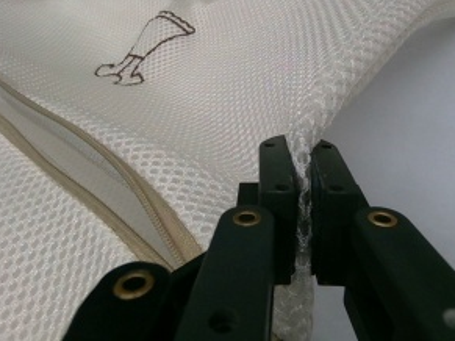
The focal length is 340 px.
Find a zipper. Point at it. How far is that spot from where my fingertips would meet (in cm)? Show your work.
Where the fingertips would meet: pixel (291, 179), depth ≈ 11.2 cm
Zipper: pixel (96, 175), depth ≈ 14.7 cm
Forward = object depth - fingertip depth = 14.7 - 11.2 = 3.5 cm
Right of the fingertips ≈ -8.2 cm
Down from the fingertips ≈ 0.1 cm
Distance = √(forward² + right² + down²) = √(3.5² + (-8.2)² + 0.1²) = 8.9 cm
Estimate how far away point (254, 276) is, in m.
0.06
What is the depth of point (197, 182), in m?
0.12
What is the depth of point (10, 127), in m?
0.18
